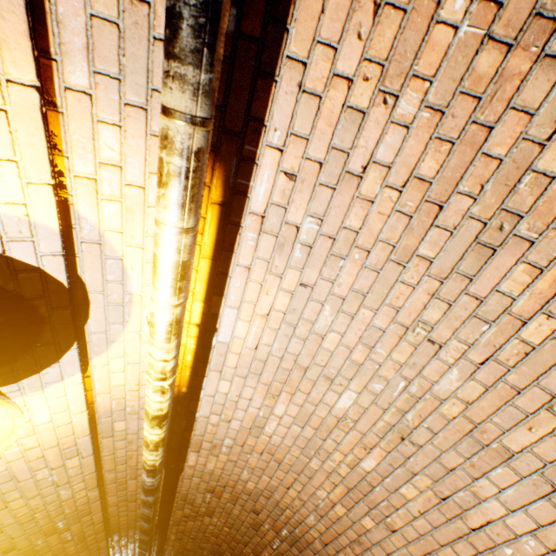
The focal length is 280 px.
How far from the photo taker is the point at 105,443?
7.72ft

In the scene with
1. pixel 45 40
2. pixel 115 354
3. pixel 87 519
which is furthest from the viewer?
pixel 87 519

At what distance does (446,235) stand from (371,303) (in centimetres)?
49

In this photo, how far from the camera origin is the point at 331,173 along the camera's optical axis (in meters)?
1.25

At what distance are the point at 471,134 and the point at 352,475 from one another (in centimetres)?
235

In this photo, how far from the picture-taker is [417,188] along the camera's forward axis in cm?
121

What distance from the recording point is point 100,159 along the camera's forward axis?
3.74 ft

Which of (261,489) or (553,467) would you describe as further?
(261,489)

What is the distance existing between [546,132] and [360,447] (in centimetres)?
206

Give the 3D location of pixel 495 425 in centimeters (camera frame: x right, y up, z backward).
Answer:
(112, -76, -143)

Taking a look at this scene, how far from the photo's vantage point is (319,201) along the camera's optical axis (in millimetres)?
1319

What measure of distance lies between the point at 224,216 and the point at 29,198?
0.74 meters

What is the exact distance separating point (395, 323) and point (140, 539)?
333cm

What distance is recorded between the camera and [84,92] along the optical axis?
1004mm

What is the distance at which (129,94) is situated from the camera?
3.43 ft

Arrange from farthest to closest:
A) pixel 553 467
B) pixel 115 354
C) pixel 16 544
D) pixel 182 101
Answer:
pixel 16 544 > pixel 115 354 > pixel 553 467 > pixel 182 101

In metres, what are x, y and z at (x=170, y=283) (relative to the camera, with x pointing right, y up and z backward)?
(-0.40, -0.02, -1.03)

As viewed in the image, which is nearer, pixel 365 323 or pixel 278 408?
pixel 365 323

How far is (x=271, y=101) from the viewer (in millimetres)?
1113

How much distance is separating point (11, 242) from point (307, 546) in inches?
143

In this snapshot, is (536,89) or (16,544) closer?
(536,89)

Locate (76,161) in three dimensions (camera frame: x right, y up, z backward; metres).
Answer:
(-0.81, 0.47, -1.12)

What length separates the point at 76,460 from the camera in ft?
7.00
